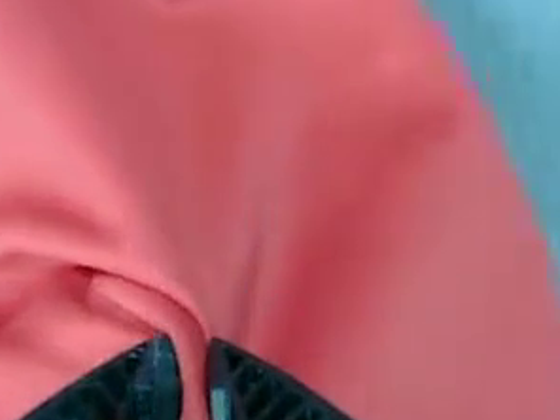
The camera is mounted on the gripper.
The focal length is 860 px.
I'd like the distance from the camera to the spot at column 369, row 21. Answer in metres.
0.221 m
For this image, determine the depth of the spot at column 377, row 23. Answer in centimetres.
22.1 cm
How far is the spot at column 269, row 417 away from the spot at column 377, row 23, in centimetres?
13.5 cm
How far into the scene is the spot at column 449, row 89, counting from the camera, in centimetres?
22.5 cm
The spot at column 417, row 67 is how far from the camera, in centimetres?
22.3 cm
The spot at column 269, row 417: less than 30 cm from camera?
Yes
